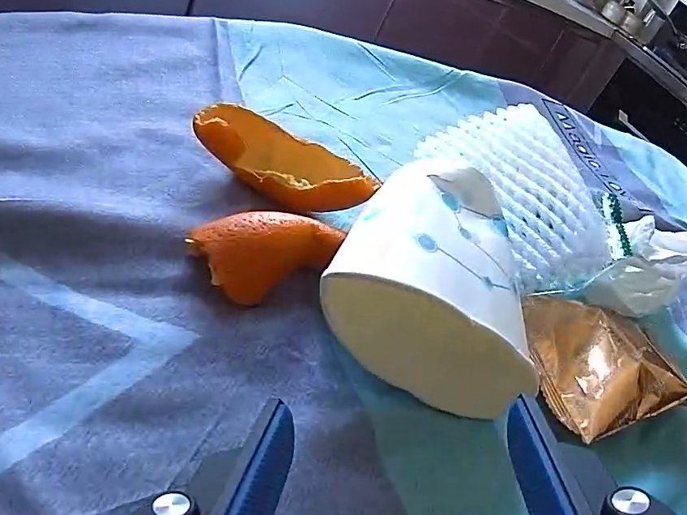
Input: Tell me how wide the paper cup seen at (416,291) is. (in centimeters)
Output: The real width of the paper cup seen at (416,291) is roughly 6.3 cm.
Input: What distance is the paper cup seen at (416,291) from the camera at in centimeters?
Output: The depth at the paper cup seen at (416,291) is 13.4 cm.
